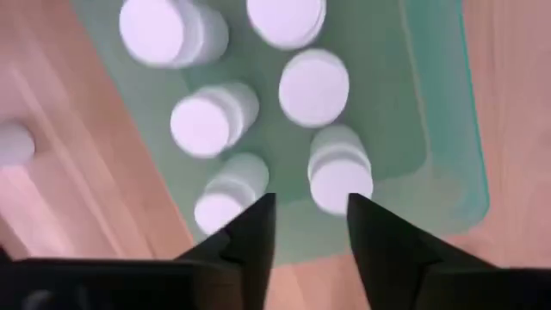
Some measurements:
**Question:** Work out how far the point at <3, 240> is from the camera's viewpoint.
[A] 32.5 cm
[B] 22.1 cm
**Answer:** A

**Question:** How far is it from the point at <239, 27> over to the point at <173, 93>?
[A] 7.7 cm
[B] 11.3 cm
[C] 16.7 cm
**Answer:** A

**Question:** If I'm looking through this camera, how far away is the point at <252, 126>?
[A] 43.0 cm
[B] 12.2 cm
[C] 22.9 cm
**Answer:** C

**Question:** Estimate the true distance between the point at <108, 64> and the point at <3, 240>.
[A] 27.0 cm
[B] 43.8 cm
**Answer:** A

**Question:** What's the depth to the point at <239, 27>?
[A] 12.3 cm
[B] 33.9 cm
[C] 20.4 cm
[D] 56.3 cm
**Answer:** C

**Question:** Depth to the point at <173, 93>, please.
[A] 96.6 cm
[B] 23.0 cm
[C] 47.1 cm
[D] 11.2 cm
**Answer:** B

